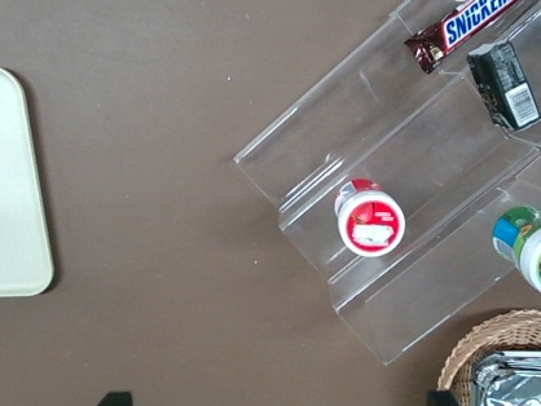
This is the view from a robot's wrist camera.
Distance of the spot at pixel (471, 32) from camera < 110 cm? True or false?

true

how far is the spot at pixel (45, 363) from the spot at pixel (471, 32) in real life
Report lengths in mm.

612 mm

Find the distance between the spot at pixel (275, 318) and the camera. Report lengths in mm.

621 mm

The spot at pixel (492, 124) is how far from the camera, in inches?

21.8 in

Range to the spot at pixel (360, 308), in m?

0.580 m

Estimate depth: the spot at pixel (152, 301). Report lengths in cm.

62.6 cm

